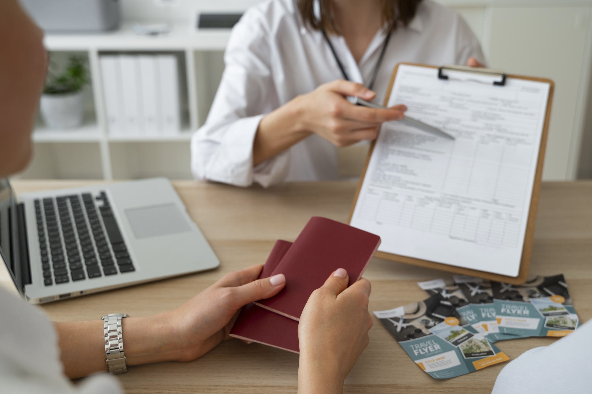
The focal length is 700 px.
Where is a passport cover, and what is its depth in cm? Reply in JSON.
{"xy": [319, 263], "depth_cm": 77.9}
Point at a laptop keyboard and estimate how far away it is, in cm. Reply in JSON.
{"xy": [79, 239], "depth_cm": 90.7}
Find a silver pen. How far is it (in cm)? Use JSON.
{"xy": [402, 120], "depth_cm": 94.6}
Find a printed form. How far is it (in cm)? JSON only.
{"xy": [454, 173], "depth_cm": 91.7}
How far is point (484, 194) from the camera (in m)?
0.902
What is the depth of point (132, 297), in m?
0.833
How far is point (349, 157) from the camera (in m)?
1.252
